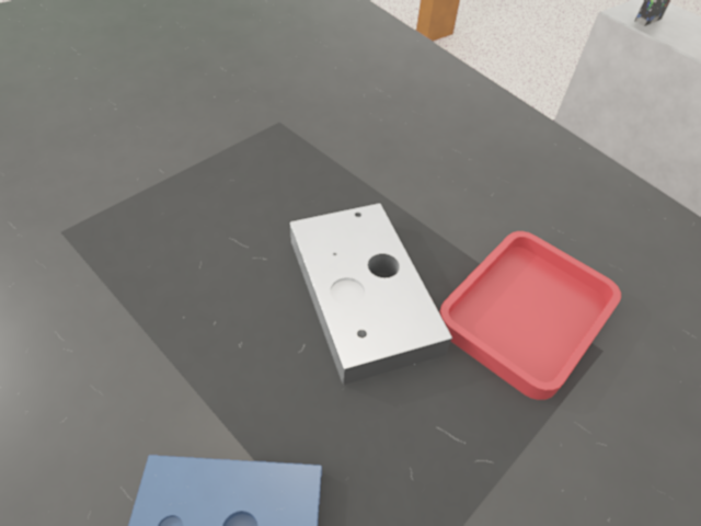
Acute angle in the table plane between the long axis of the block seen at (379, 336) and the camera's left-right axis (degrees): 71°
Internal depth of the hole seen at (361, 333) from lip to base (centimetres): 1.3 centimeters
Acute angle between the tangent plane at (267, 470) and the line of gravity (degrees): 90°
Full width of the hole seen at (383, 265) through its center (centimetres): 3.5 centimeters
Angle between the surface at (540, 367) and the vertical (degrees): 90°
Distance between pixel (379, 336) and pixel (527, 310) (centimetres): 17.8 centimeters
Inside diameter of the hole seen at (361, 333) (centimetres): 1.1 centimeters
